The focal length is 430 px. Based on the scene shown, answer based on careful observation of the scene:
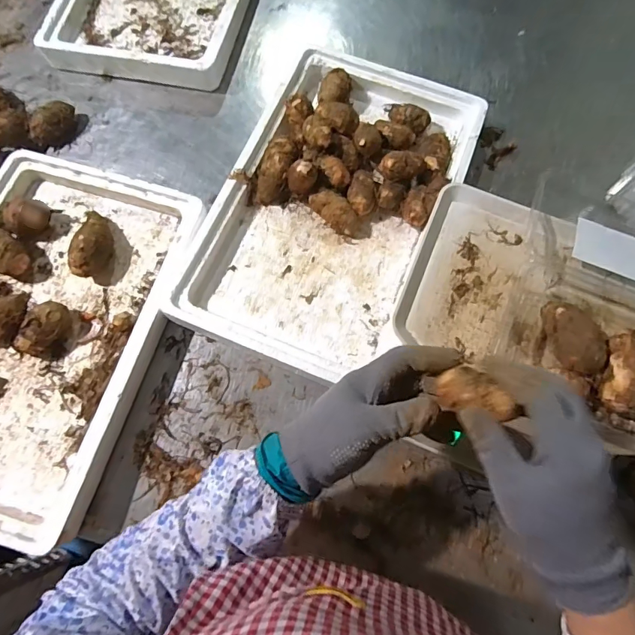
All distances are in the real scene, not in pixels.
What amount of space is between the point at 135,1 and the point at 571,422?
0.879 metres

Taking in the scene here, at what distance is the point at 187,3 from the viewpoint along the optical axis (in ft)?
2.263

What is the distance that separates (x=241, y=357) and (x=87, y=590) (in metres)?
0.281

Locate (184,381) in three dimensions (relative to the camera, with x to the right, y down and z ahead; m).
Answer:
(-0.168, 0.078, 0.544)

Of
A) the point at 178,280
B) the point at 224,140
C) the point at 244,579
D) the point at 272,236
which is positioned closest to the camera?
the point at 244,579

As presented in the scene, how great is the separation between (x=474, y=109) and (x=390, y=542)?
58.5 cm

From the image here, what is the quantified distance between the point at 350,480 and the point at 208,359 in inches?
8.98

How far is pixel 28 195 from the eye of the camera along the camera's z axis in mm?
590

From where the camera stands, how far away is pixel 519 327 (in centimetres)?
44.8

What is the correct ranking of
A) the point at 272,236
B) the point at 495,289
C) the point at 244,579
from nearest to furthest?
1. the point at 244,579
2. the point at 495,289
3. the point at 272,236

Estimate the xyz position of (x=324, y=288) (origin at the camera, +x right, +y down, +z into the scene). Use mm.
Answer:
(9, -40, 556)

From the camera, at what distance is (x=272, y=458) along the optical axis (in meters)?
0.332

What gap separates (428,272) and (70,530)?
48.0cm

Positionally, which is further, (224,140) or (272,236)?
(224,140)

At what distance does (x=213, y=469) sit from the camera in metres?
0.350

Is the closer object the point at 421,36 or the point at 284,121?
the point at 284,121

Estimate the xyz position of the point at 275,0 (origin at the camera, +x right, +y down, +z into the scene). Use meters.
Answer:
(-0.074, -0.567, 0.717)

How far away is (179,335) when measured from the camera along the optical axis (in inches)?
22.41

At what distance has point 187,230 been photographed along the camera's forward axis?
21.62 inches

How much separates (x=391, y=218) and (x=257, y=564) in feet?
1.432

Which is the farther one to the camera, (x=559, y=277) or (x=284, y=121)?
(x=284, y=121)

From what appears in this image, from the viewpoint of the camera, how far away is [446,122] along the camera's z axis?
62.6 centimetres

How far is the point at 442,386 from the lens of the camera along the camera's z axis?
12.69 inches
